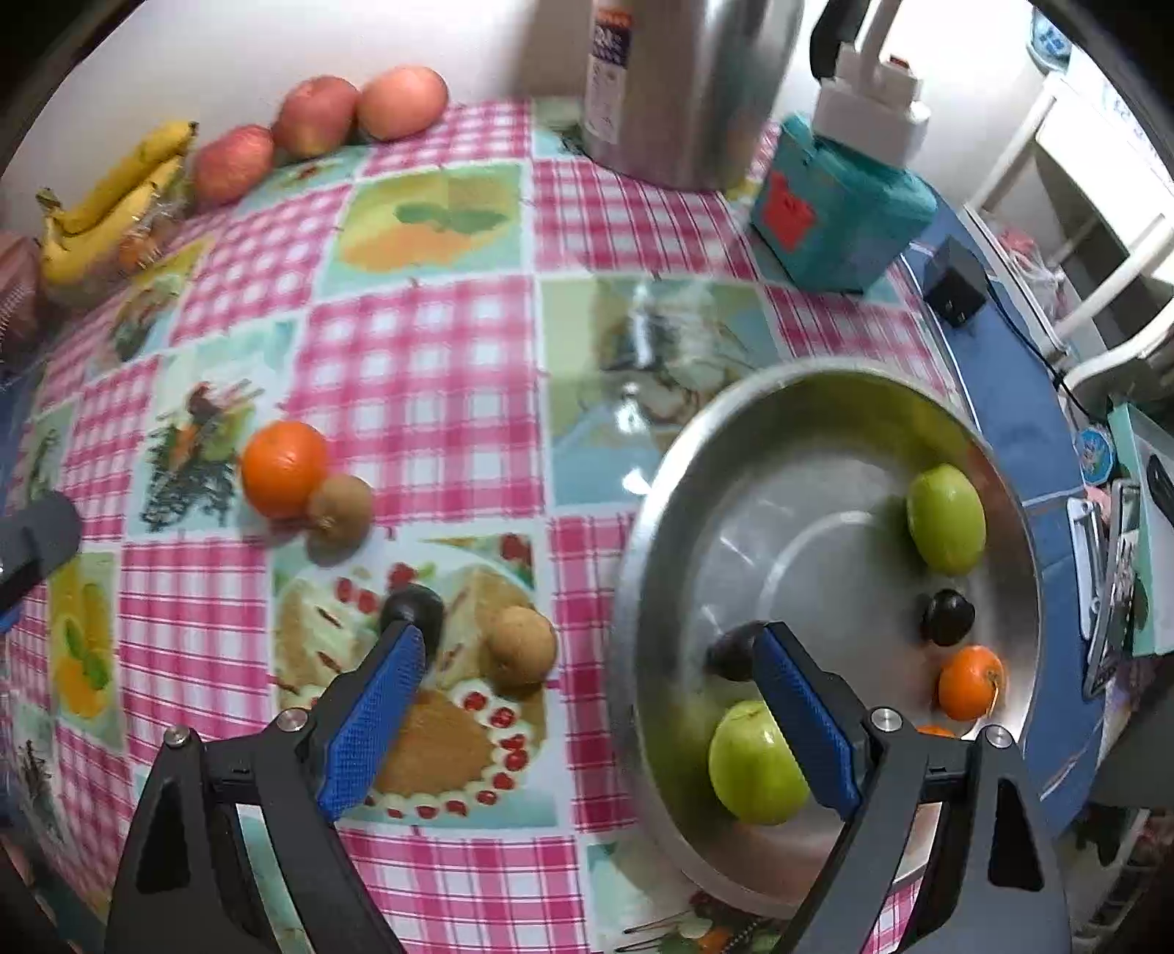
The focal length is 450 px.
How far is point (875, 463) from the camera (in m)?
0.181
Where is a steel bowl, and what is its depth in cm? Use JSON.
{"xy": [772, 511], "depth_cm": 17.3}
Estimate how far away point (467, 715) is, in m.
0.146
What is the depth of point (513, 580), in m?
0.161
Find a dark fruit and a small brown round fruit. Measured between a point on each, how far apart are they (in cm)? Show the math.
Dark fruit: pixel (947, 617), depth ≈ 14.8 cm
Small brown round fruit: pixel (519, 643), depth ≈ 13.7 cm
Offset across the image ≈ 18.2 cm
Depth offset = 14.8 - 13.7 = 1.1 cm
Straight-line distance = √(offset across the image² + depth offset²) = √(18.2² + 1.1²) = 18.2 cm
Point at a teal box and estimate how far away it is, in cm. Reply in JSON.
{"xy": [837, 213], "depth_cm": 15.8}
